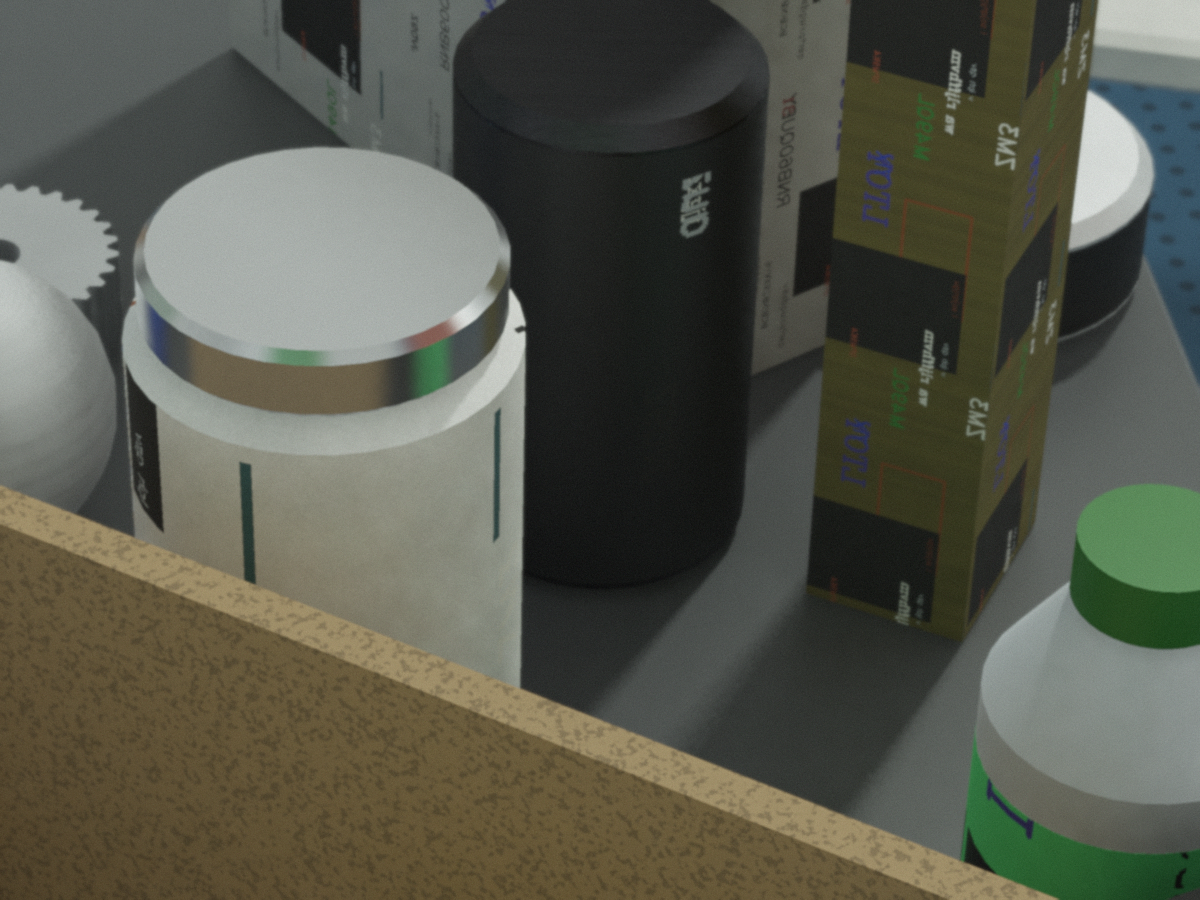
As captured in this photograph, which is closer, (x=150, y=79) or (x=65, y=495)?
(x=65, y=495)

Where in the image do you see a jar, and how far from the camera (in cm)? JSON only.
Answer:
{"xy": [336, 395], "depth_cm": 68.3}

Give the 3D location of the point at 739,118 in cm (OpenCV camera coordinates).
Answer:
(2.8, -6.8, 76.9)

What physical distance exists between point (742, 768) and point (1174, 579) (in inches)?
6.33

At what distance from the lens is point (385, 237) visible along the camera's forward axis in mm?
707

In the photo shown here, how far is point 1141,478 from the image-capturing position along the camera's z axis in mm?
870

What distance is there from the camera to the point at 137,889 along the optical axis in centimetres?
69.5

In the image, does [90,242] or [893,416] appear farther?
[90,242]

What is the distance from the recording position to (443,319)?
687 mm

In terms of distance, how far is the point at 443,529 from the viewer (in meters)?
0.71

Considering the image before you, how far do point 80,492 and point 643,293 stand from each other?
13.4 centimetres

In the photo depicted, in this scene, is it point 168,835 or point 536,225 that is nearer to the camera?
point 168,835

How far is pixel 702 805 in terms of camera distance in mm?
606

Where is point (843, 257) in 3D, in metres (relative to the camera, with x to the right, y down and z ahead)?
(0.050, -0.040, 0.776)

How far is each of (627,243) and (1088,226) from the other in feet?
0.53

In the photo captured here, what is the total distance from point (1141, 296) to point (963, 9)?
0.21m

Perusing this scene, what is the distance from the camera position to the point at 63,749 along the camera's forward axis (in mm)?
683

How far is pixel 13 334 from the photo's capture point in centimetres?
79.9
